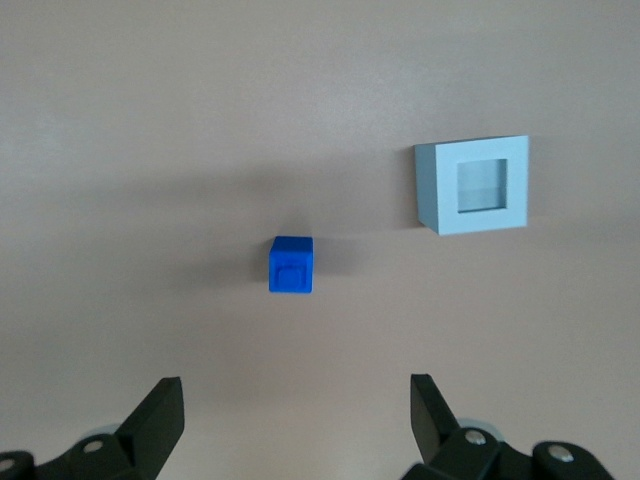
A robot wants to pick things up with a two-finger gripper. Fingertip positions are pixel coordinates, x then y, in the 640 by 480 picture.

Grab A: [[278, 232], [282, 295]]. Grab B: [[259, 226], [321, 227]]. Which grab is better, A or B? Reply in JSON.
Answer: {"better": "A", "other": "misses"}

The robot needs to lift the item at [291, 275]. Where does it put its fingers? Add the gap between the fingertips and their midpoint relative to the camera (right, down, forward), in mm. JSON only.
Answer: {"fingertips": [[262, 265], [322, 264]], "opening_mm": 65, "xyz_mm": [-35, 26, 419]}

